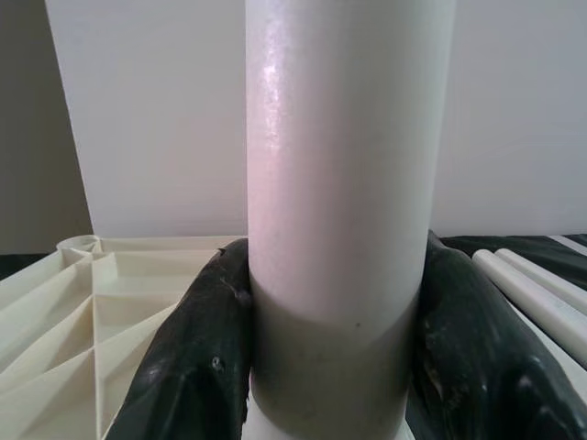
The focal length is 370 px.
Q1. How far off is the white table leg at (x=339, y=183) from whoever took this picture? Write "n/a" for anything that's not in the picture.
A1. 5.9 centimeters or so.

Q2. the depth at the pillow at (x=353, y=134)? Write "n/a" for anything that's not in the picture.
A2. n/a

